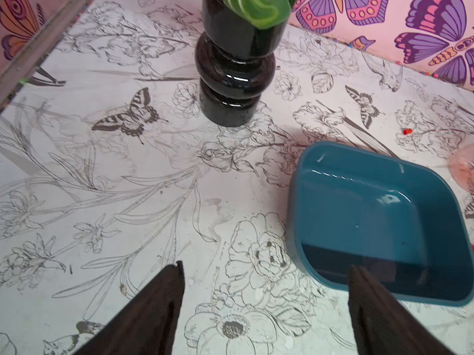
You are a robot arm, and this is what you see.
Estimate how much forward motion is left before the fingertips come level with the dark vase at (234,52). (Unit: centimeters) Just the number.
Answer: 18.9
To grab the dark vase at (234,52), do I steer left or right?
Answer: left
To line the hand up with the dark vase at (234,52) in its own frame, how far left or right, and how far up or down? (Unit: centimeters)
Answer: left by 3.3 / up by 6.9
